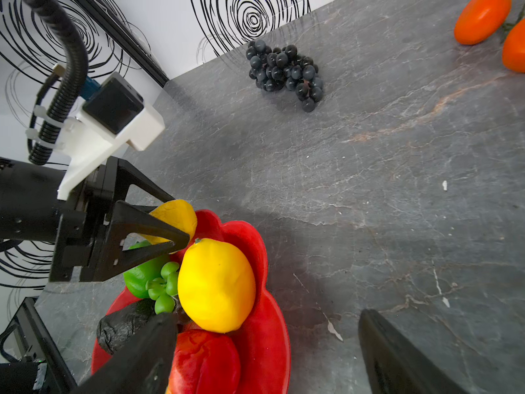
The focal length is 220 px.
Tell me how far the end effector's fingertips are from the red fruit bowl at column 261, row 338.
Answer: 135 mm.
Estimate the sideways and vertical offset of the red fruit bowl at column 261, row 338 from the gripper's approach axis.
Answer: 3 mm to the left, then 118 mm down.
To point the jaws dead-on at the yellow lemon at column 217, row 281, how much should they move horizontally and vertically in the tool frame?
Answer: 39 mm to the left, then 56 mm down.
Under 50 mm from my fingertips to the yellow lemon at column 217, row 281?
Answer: No.
